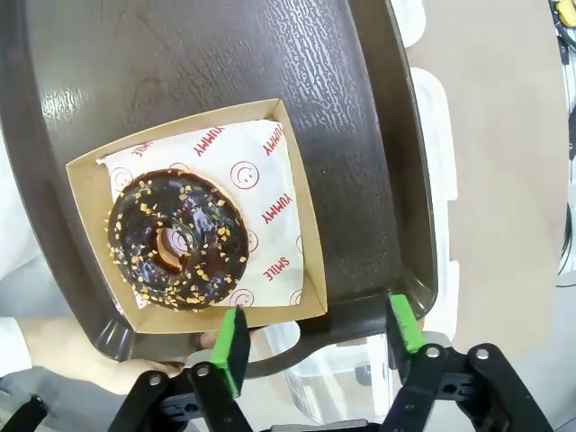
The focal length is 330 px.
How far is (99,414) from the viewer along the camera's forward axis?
221.7 cm

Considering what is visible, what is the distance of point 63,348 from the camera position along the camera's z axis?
31.3 centimetres

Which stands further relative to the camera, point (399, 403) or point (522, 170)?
point (522, 170)

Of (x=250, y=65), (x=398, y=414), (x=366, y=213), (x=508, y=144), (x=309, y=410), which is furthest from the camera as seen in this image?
(x=309, y=410)

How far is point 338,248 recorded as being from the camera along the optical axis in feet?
0.842

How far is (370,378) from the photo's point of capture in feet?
1.692

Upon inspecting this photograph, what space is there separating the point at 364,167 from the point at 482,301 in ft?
1.392

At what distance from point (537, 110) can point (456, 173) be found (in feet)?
0.580

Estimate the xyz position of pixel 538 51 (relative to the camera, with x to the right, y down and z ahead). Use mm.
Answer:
(377, -252, 334)

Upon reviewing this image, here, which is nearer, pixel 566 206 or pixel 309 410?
pixel 566 206

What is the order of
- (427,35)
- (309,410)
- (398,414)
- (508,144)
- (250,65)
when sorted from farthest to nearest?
(309,410), (508,144), (427,35), (250,65), (398,414)

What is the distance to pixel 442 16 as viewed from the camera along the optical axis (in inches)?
13.30

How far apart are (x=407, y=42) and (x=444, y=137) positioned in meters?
0.128

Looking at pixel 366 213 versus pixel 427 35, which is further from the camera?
pixel 427 35

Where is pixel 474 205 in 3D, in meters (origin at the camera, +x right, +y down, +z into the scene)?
(0.279, -0.022, 0.430)

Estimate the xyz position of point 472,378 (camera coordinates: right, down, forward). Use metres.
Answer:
(0.060, 0.051, 0.086)

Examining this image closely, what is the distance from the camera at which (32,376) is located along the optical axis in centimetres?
220.8

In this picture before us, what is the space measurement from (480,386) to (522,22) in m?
0.504

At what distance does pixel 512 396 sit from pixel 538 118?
0.483 metres

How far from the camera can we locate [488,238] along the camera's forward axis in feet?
1.467

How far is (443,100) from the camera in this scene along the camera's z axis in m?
0.357

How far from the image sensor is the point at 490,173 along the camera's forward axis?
41.0 cm

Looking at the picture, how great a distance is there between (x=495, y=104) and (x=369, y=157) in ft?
0.968
